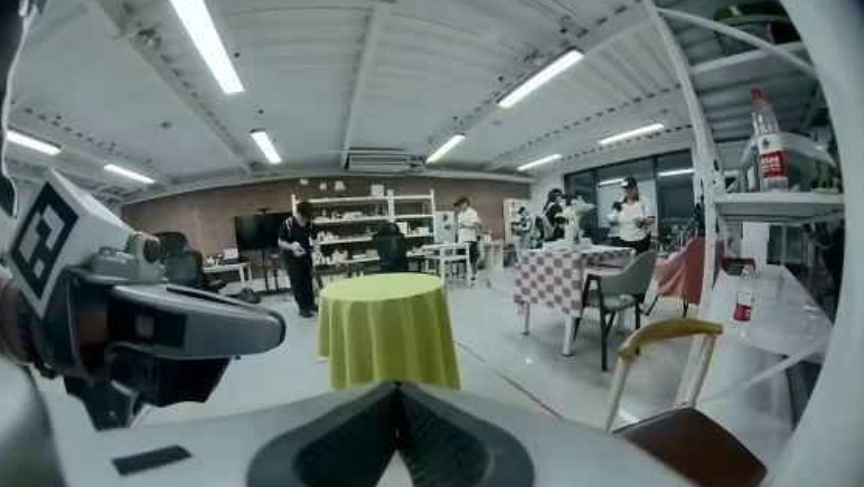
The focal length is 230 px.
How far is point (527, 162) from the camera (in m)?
4.743
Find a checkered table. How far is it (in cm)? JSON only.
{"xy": [575, 273], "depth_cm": 137.0}
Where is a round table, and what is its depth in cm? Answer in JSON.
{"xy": [389, 324], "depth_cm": 88.3}
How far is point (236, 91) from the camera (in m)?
1.606
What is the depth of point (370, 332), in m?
0.904
